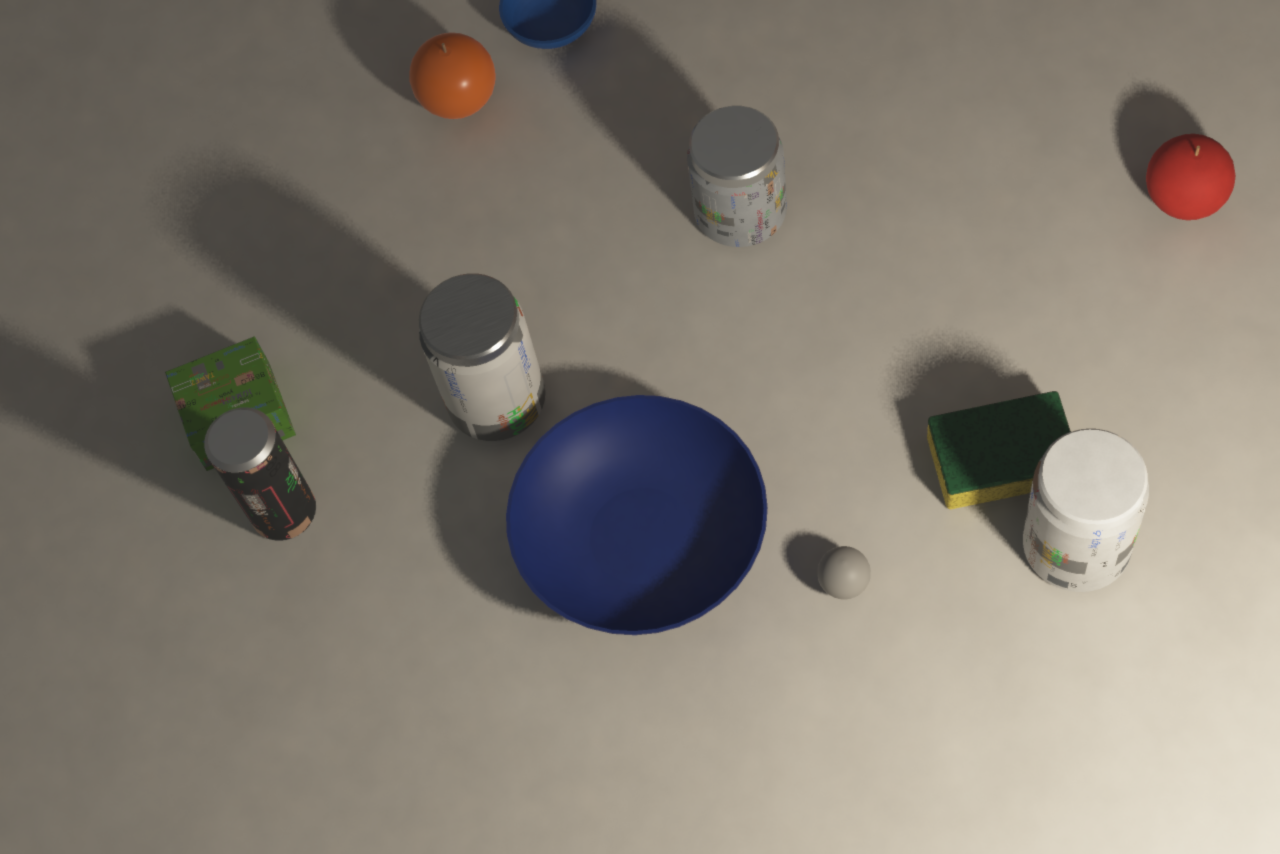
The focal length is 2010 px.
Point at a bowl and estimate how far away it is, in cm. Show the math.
Position in the image: (636, 515)
Edge pixels: (506, 515), (766, 515)
Size in pixels = 766 - 506 = 260 px
True size ~ 19.7 cm
Distance = focal length * true size / size in pixels = 2010 * 19.7 / 260 = 152.3 cm
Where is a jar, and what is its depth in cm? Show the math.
Position in the image: (1085, 510)
Edge pixels: (1030, 496), (1140, 523)
Size in pixels = sqrt((1140 - 1030)**2 + (523 - 496)**2) = 113 px
True size ~ 7.7 cm
Distance = focal length * true size / size in pixels = 2010 * 7.7 / 113 = 137.0 cm
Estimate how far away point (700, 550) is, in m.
1.535
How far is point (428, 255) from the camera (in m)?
1.685
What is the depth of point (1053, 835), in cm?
141.5
